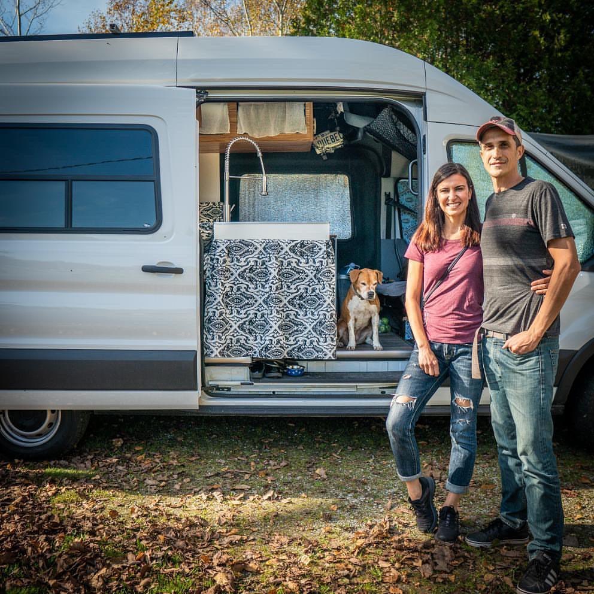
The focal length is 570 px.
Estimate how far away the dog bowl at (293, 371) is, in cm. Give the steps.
Edges: (285, 371), (304, 370)
Actual span ~ 14.2 cm
Span in the image = sqrt((304 - 285)**2 + (371 - 370)**2) = 19 px
Distance from the camera = focal length * actual span / span in the image = 570 * 14.2 / 19 = 426.0 cm
